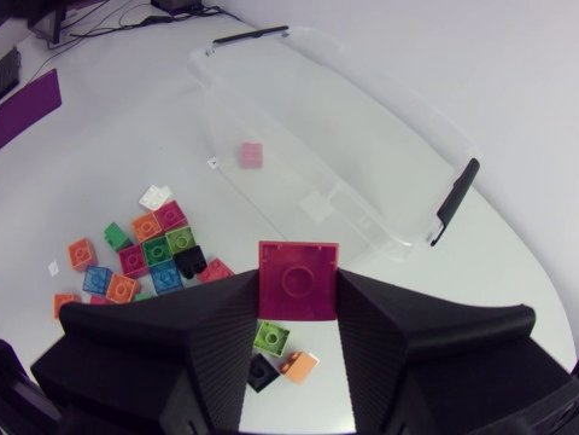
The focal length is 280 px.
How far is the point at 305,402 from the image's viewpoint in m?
0.249

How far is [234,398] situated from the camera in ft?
0.235

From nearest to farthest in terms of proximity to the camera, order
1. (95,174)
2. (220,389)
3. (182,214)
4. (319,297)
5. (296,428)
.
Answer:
(220,389), (319,297), (296,428), (182,214), (95,174)

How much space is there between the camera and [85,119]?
0.390 metres

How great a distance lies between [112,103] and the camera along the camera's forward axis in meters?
0.419

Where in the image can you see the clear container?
(343, 126)

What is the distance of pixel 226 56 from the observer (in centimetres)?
26.1

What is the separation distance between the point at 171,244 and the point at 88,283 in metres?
0.117

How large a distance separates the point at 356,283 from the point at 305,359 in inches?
8.06

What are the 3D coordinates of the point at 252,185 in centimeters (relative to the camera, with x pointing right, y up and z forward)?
(-4.3, 3.7, 31.7)

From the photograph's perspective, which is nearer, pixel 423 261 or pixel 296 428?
pixel 296 428

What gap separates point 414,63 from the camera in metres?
0.434

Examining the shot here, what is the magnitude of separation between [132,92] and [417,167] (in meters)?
0.526

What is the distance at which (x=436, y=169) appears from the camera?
0.932 ft

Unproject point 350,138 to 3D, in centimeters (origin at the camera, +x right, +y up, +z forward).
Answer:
(8.2, 10.7, 35.4)

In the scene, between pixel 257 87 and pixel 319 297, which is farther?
pixel 257 87

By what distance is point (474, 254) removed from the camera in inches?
15.07

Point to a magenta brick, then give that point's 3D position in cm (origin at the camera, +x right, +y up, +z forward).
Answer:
(298, 278), at (0.3, -2.4, 10.5)

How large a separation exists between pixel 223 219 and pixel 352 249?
18.5cm
